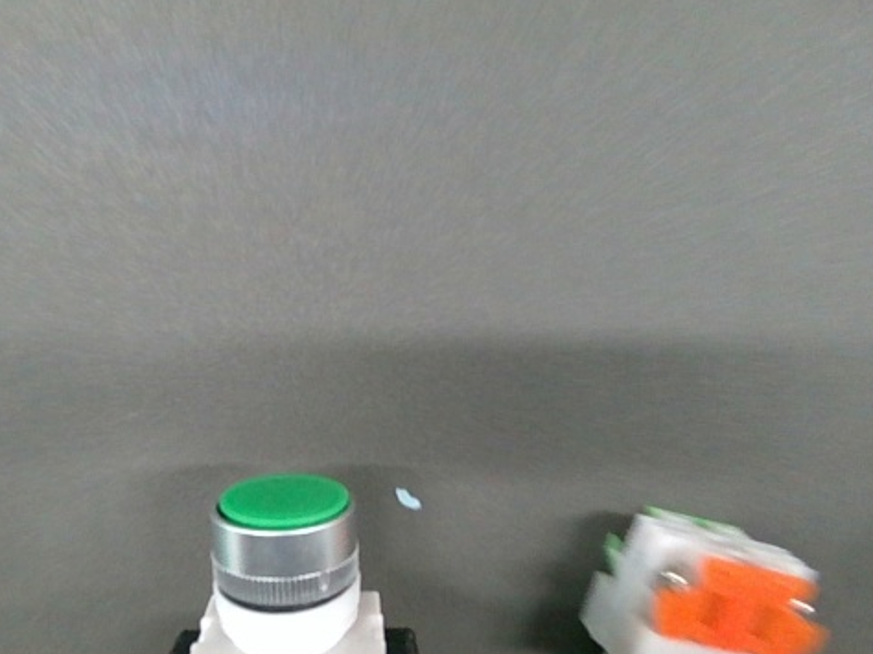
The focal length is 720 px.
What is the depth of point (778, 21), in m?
0.144
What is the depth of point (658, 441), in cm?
16.8
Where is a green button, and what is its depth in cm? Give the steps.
Position in the image: (282, 502)
Opposite edges: (220, 502), (349, 502)
Apparent span = 349 − 220 = 129 px
Physical span ≈ 2.5 cm
Distance from the camera = focal length × physical span / apparent span = 720 × 2.5 / 129 = 14.0 cm
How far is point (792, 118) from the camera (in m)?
0.149
